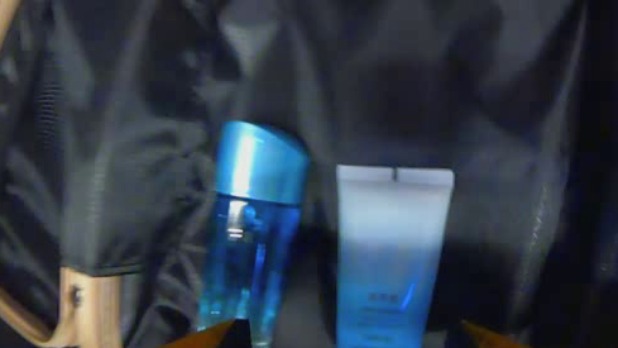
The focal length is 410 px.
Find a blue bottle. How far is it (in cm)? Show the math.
Pixel: (262, 168)
Edge pixels: (210, 244), (288, 256)
Size in the image = sqrt((288 - 210)^2 + (256 - 244)^2) = 79 px
Physical size ≈ 4.0 cm
Distance = focal length * physical size / size in the image = 410 * 4.0 / 79 = 20.8 cm
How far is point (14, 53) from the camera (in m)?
0.257
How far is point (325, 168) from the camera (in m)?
0.224
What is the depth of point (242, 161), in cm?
19.0
